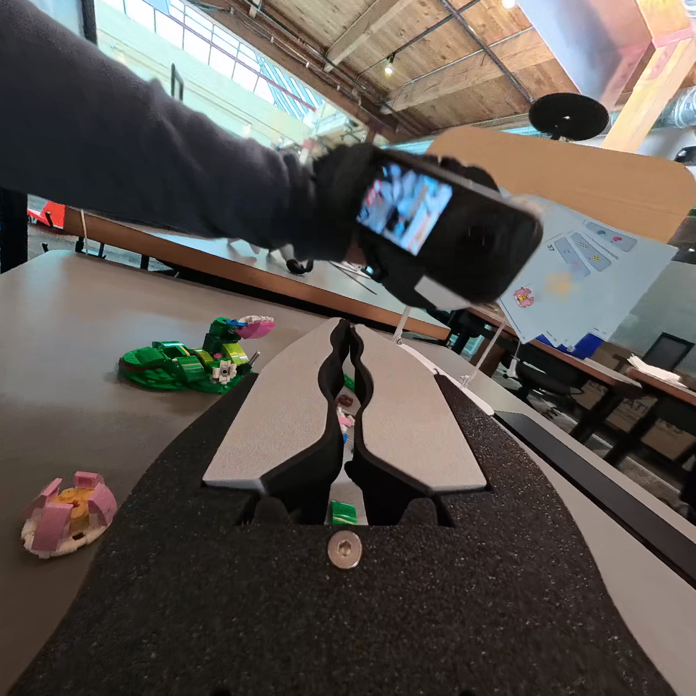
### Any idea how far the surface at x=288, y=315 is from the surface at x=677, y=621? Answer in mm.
Around 514 millimetres

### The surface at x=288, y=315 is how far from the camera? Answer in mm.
Around 496 millimetres

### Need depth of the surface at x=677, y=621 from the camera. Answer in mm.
Around 216 millimetres

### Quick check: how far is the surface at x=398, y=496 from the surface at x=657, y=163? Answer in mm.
Around 509 millimetres

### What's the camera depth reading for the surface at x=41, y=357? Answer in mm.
Around 207 millimetres

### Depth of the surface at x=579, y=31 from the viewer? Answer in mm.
Around 1841 millimetres

